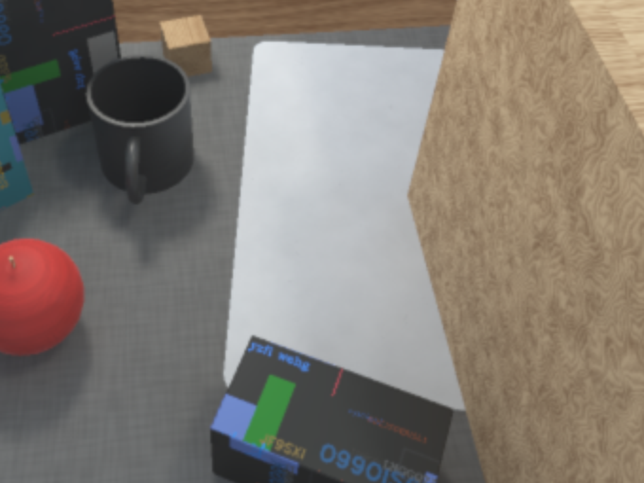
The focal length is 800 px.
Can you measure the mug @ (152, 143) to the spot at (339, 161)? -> Looks like 16.5 cm.
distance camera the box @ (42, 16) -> Looks like 56.9 cm.
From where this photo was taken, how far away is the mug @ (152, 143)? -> The mug @ (152, 143) sits about 58.9 cm away.
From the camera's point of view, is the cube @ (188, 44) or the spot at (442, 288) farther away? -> The more distant is the cube @ (188, 44).
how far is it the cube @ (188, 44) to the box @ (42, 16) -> The distance is about 15.0 cm.
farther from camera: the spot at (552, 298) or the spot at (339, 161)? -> I think the spot at (339, 161).
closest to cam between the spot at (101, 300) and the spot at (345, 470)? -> The nearer one is the spot at (345, 470).
